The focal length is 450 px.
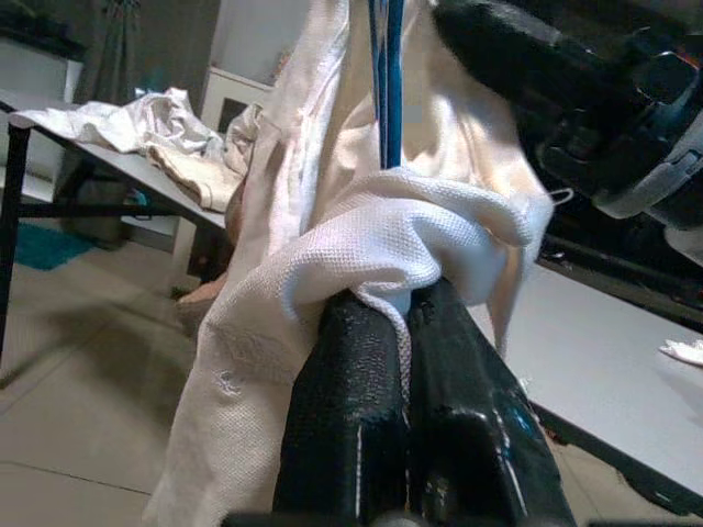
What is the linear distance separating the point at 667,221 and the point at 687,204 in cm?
1.1

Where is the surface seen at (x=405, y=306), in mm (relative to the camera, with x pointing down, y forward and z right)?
(7, 71, 8)

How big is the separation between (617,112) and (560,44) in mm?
31

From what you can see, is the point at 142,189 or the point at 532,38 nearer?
the point at 532,38

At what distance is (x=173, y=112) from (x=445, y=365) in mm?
838

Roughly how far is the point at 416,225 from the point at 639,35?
123 mm

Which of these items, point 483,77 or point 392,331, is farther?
point 483,77

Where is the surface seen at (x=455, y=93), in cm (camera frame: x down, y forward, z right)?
(-6.0, 15.3, 3.5)

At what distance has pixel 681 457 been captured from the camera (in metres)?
0.38

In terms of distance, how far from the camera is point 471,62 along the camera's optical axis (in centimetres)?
15.7

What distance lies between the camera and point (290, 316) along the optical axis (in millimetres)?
76

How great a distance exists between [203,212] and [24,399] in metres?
0.74

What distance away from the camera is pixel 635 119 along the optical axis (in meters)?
0.15

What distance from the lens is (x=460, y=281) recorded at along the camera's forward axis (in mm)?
83

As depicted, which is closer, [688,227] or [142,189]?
[688,227]

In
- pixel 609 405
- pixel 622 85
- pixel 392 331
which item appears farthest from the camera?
pixel 609 405

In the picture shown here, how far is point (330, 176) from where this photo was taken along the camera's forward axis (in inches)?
5.93

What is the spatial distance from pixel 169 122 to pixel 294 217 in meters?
0.74

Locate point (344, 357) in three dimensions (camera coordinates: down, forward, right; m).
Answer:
(0.013, 0.061, -0.001)

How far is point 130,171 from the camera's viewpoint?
0.63 metres

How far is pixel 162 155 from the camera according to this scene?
687 millimetres

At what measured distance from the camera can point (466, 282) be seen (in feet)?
0.28

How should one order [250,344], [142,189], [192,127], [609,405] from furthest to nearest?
[192,127] → [142,189] → [609,405] → [250,344]
